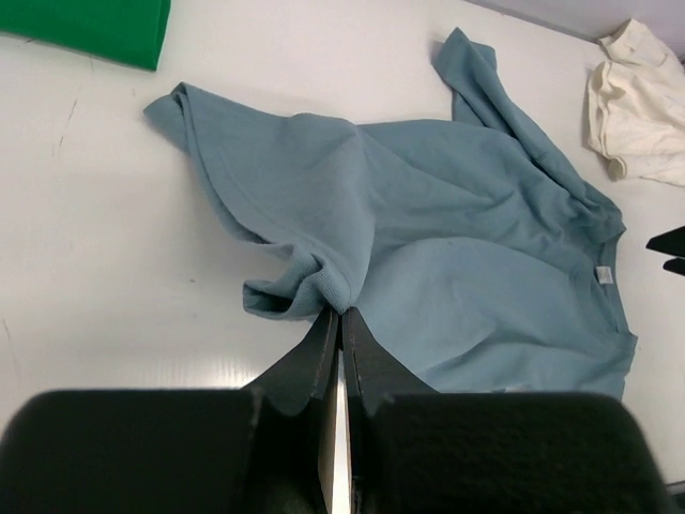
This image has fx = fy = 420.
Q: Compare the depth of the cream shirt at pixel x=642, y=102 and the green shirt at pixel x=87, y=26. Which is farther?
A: The cream shirt.
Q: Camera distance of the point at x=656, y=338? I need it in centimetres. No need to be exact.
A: 61 cm.
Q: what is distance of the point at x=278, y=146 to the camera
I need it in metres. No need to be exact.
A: 0.45 m.
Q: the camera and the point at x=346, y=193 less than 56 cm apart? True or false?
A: True.
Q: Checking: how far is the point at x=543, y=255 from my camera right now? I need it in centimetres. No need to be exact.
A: 56 cm.
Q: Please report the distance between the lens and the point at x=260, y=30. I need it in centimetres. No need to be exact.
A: 48 cm.
